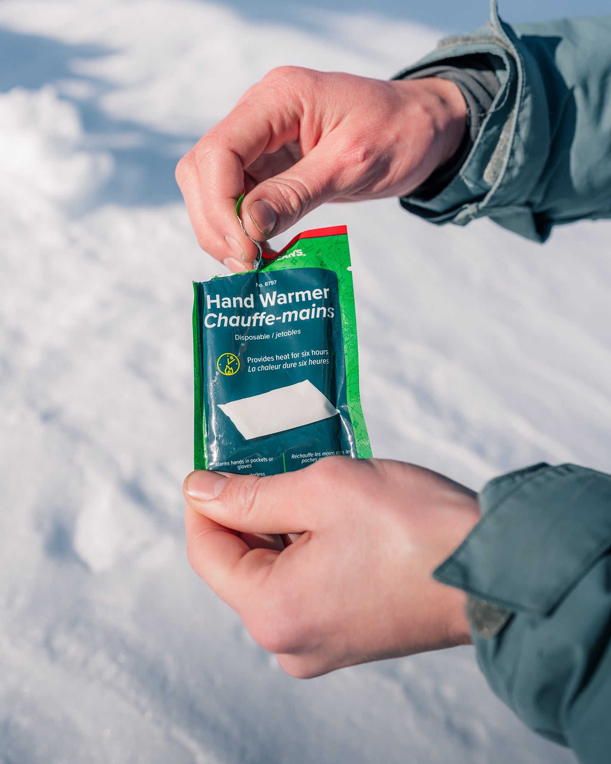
The green foil packaging is how far from the camera? [centimeters]
Answer:
The camera is 30.5 cm from the green foil packaging.
Hey, how wide's the green foil packaging? [centimeters]
Answer:
Around 7.3 cm across.
